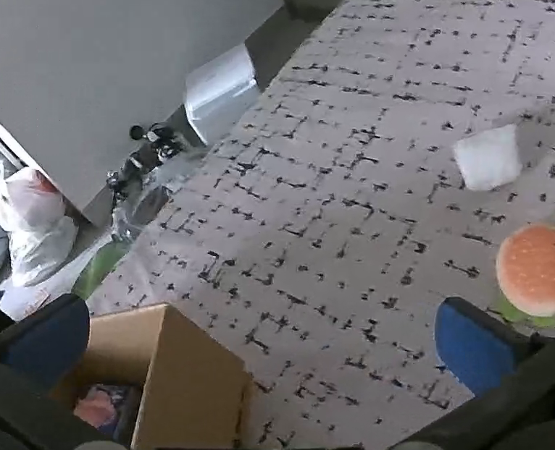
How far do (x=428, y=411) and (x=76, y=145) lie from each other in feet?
4.124

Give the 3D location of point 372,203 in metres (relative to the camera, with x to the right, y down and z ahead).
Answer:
(0.070, -0.015, 0.393)

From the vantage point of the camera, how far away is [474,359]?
10.6cm

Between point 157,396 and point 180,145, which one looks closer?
point 157,396

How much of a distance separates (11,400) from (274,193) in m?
0.389

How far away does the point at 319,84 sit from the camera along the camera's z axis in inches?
19.75

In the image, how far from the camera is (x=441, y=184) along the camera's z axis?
370 millimetres

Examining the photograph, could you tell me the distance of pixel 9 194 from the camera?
1.264 m

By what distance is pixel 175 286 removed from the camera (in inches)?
17.15

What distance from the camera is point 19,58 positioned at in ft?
3.816

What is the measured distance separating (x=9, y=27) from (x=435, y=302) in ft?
3.940

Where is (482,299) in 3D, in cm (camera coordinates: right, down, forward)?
(12.0, 4.5, 30.1)

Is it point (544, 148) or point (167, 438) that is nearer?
point (167, 438)

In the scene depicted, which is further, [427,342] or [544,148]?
[544,148]

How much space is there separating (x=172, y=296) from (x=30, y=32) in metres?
1.026

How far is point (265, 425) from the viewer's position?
0.323 meters

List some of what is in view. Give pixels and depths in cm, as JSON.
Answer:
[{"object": "bedspread", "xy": [390, 98], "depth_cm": 44.3}]

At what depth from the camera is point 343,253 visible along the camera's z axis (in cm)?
37.9
